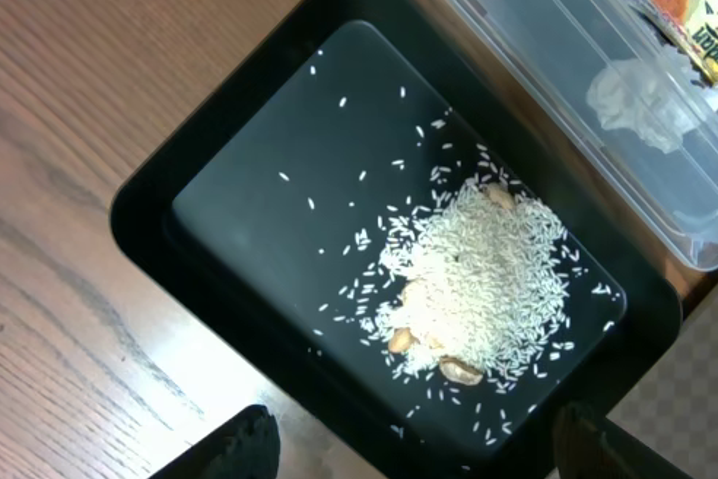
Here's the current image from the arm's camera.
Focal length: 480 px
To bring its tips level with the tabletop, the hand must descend 19.4 cm.
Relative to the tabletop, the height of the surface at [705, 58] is 2.5 cm.
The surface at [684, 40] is 2.6 cm above the tabletop.
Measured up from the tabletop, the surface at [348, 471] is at 0.0 cm.
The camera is 28.5 cm above the tabletop.
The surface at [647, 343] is 2.0 cm above the tabletop.
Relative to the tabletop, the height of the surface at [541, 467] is 2.2 cm.
